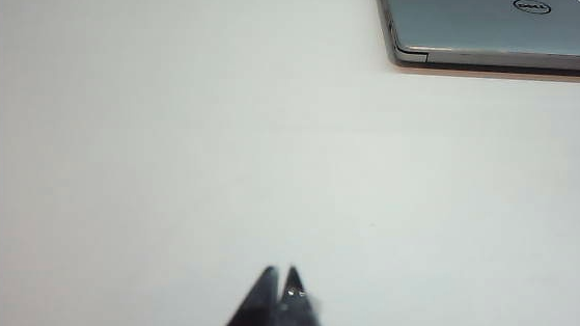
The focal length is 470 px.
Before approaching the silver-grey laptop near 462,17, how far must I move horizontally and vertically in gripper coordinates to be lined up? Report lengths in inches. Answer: right: 5.7 in and down: 3.4 in
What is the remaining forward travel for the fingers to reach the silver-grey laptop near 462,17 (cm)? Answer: about 40.8 cm
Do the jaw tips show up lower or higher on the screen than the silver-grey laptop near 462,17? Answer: lower
